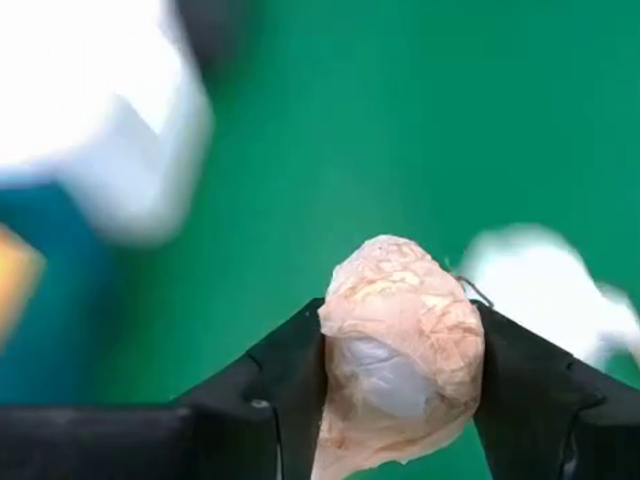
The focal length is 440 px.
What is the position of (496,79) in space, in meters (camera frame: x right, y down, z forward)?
(0.111, -0.100, 0.266)

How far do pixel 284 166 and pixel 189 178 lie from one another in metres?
0.058

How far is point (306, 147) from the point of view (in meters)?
0.266

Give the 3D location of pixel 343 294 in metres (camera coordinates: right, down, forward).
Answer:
(0.005, 0.011, 0.092)

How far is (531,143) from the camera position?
0.773 ft

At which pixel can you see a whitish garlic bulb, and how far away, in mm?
[398,332], 83 mm

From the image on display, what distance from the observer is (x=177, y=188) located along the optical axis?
26.1 centimetres

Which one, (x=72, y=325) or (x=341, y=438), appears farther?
(x=72, y=325)

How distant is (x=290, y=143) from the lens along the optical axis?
0.270 m

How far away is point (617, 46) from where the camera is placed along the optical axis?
261 mm

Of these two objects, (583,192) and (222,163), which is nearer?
(583,192)

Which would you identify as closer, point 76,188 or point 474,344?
point 474,344

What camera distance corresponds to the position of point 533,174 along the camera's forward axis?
0.738 ft

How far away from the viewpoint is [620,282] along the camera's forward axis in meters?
0.187

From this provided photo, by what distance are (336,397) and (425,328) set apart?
0.024m

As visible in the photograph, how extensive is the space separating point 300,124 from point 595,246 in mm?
180

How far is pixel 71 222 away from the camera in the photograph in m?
0.196
